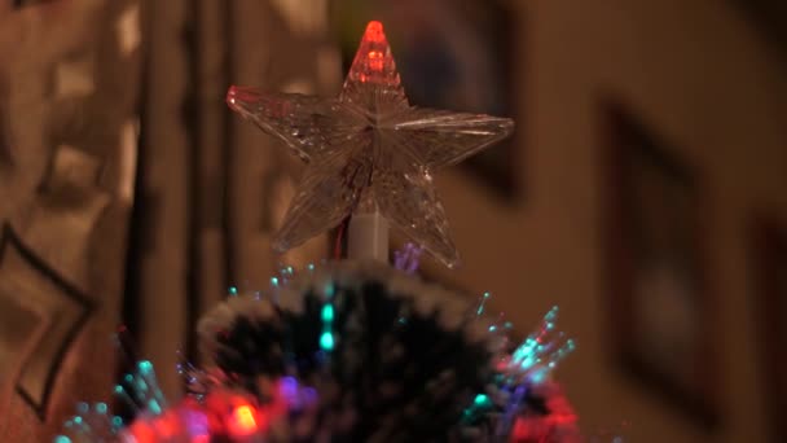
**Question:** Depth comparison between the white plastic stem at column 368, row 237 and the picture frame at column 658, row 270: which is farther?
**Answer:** The picture frame.

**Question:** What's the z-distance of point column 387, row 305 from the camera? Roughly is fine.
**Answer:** 32 in.

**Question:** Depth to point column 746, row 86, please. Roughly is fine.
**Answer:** 116 in.

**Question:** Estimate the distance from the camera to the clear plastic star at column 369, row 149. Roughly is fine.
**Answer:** 38 in.

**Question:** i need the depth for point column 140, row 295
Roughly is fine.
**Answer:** 45 in.

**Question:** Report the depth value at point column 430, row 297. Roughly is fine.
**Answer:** 32 in.

